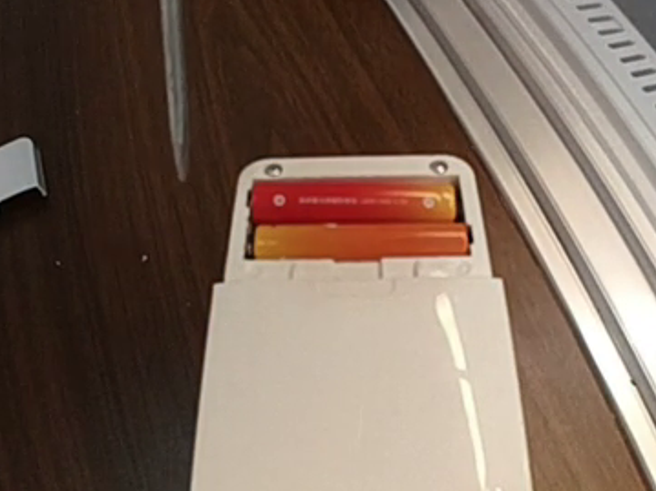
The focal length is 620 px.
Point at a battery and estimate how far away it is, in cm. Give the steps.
Position in the image: (328, 198)
Opposite edges: (253, 202), (455, 202)
Apparent size = 455 − 253 = 202 px
Actual size ≈ 4.2 cm
Distance = focal length × actual size ÷ apparent size = 620 × 4.2 ÷ 202 = 12.9 cm
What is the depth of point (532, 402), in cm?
22.2
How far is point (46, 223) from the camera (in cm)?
26.1
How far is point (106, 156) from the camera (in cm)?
27.9
